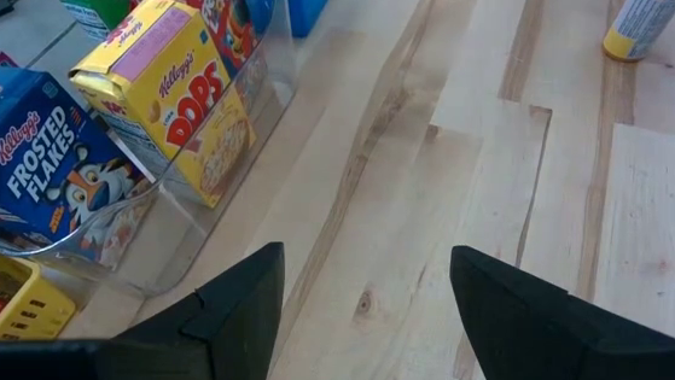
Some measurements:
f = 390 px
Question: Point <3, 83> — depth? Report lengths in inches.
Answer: 7.9

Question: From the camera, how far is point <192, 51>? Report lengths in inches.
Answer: 9.0

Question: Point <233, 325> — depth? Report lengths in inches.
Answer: 2.7

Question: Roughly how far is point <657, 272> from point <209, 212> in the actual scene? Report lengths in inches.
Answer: 11.8

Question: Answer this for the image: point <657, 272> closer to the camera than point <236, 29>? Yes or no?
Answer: yes

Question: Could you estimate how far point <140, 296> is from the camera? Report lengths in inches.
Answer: 10.5

